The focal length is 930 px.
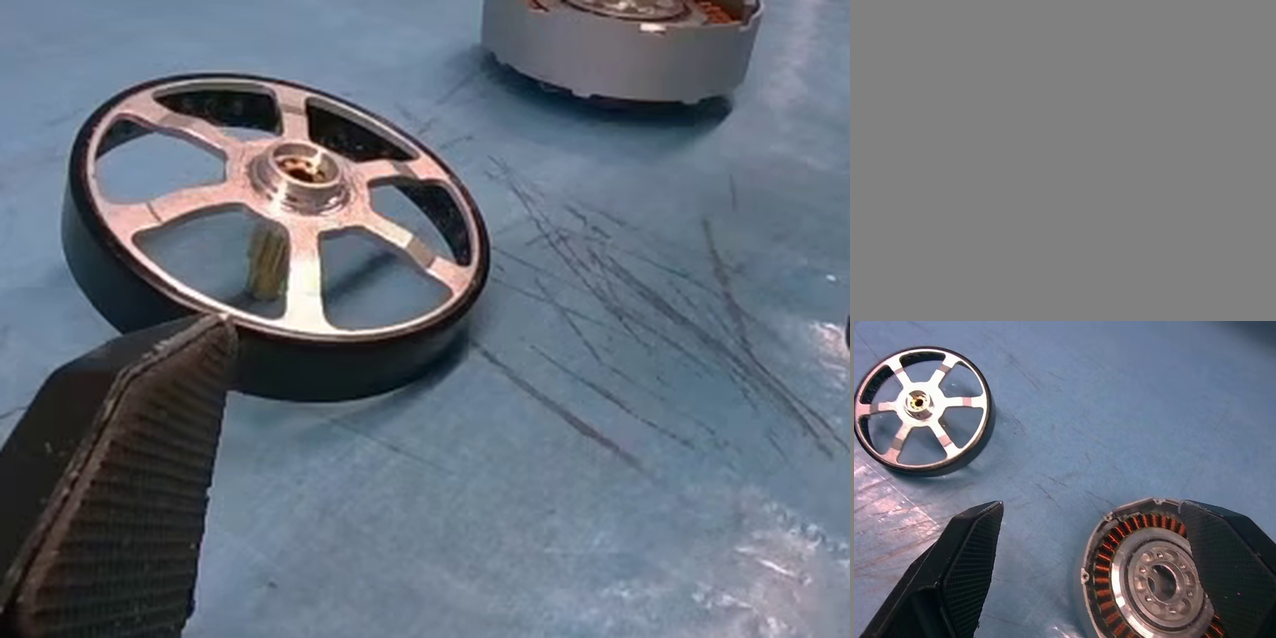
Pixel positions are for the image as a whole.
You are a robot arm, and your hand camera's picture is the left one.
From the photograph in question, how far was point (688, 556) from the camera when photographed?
149mm

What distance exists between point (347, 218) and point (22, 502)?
118 millimetres

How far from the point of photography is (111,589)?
7.4cm

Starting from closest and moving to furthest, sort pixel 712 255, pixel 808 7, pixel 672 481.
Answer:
pixel 672 481 < pixel 712 255 < pixel 808 7

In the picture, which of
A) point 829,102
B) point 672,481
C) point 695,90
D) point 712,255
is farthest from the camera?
point 829,102

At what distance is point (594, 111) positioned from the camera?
297 millimetres

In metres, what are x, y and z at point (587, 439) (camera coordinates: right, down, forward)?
(0.030, 0.022, 0.170)

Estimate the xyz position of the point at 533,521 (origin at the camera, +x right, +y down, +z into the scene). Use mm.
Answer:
(18, 33, 153)

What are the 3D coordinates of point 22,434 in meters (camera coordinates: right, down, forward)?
(-0.032, 0.009, 0.075)

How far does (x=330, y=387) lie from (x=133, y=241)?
0.137 feet

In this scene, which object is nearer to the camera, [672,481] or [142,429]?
[142,429]

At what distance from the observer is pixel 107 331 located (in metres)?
0.185

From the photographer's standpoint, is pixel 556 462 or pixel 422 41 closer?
pixel 556 462

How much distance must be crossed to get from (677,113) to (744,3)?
0.044m

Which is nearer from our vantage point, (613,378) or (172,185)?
(613,378)

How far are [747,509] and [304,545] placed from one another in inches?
2.93

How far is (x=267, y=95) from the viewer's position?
211 millimetres

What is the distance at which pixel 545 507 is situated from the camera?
15.6cm

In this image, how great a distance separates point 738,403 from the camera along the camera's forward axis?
0.181 m

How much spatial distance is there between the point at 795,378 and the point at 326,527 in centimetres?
10.2

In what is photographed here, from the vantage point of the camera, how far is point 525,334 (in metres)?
0.195

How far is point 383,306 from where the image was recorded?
199 millimetres

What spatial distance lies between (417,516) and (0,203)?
5.25 inches
